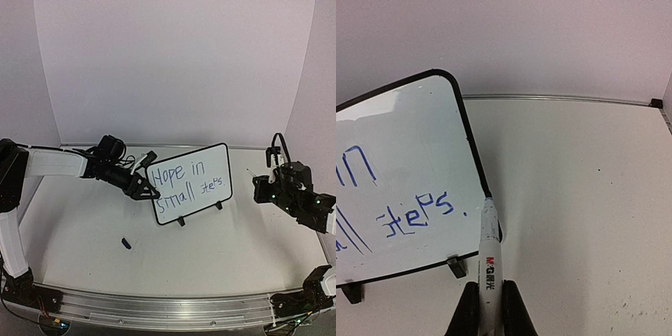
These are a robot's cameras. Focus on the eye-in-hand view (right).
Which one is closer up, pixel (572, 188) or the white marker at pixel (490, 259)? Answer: Pretty sure it's the white marker at pixel (490, 259).
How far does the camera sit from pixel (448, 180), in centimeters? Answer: It's roughly 23.7 cm from the lens.
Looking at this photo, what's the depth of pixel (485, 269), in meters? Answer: The depth is 0.092 m.
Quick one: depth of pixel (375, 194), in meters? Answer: Maybe 0.225 m.
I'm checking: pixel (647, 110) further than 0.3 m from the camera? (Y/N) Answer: Y
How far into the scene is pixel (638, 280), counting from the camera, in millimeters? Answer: Roughly 260 mm from the viewpoint.
